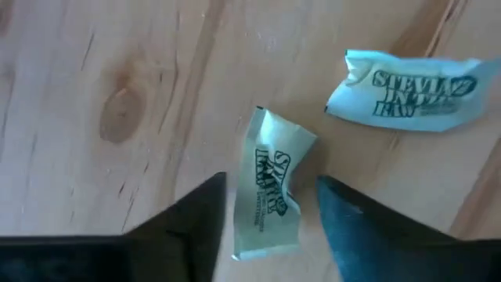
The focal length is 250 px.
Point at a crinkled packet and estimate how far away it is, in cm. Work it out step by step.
Pixel: (279, 141)
Opposite edges: (260, 256), (283, 119)
Span in pixels = √((283 - 260)² + (256 - 119)²) = 139 px
Actual span ≈ 5.4 cm
Distance = focal length × actual span / span in pixels = 250 × 5.4 / 139 = 9.7 cm
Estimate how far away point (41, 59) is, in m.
0.104
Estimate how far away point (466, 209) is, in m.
0.112
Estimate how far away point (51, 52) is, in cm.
10.3
